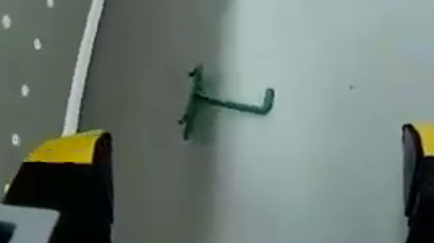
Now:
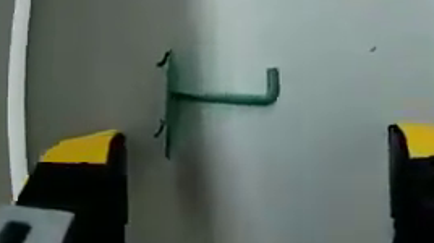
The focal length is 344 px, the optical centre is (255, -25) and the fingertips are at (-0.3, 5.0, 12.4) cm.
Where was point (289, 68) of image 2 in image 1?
[283, 90]
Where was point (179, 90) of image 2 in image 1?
[200, 93]
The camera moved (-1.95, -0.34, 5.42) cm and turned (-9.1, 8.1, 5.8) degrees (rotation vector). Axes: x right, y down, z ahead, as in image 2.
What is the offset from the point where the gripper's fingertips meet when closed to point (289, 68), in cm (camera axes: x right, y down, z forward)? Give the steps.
Match in image 1: (283, 90)
Lens distortion: small
Corrected for the turn = (283, 90) rotated by (9.1, -8.1, -5.8) degrees = (242, 31)
Parallax in x = 242 - 289 = -47 px
Pixels from centre = 242 - 255 = -13 px
Depth = (focal length * move right - pixels from centre * move ahead) / parallax = (344 * (-1.95) - (-13) * 5.42) / (-47) = (-670.8 - (-70.46)) / (-47) = -600.34 / (-47) = 12.8 cm
Right of the camera = (x - centre x) * depth / focal length = (289 - 255) * 12.8 / 344 = 1.3 cm
Down from the camera = (y - centre y) * depth / focal length = (68 - (-25)) * 12.8 / 344 = 3.5 cm
From the fingertips = (right, down, depth) - fingertips = (1.3, 3.5, 12.8) - (-0.3, 5.0, 12.4) = (1.6, -1.5, 0.4) cm
Between the fingers? maybe
